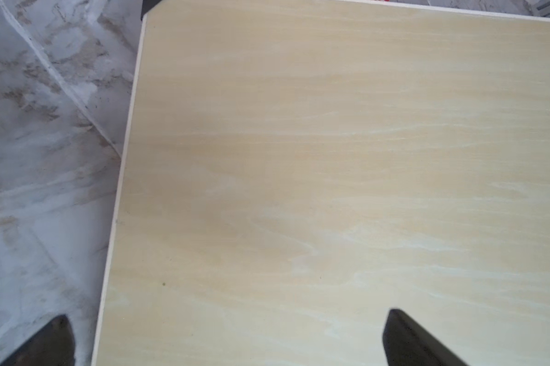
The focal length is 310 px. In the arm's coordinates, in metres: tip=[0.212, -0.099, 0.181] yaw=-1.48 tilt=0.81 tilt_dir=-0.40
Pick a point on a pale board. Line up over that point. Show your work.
Pale board: at (372, 157)
Spot straight below the gripper: (153, 280)
Error right in the image ≈ 0.124 m
Error up in the image ≈ 0.069 m
Image right, in the arm's axes = (cos(yaw), sin(yaw)) = (cos(-1.48), sin(-1.48)) = (0.091, -0.996)
Image up, in the arm's axes = (-sin(yaw), cos(yaw)) = (0.996, 0.091)
Move = error right · image right + error up · image up = 0.124 · (0.091, -0.996) + 0.069 · (0.996, 0.091) = (0.080, -0.117) m
New position = tip + move = (0.212, -0.099) + (0.080, -0.117) = (0.292, -0.216) m
Length of the move = √(0.080² + (-0.117)²) = 0.142 m
Lined up to begin with (within 0.02 m)? 0.142 ≥ 0.02, so no
